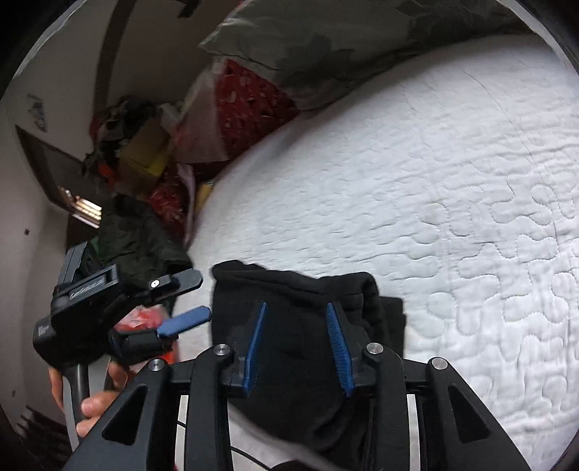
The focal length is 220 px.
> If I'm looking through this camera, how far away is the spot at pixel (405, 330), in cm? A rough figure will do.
13
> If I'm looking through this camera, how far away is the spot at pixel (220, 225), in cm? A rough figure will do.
46
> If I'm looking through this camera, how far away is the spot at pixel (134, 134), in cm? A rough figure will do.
66
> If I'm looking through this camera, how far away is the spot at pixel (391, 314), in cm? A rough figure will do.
13
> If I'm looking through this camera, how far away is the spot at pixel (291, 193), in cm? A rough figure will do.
29
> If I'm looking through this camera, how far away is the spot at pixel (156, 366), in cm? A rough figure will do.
6
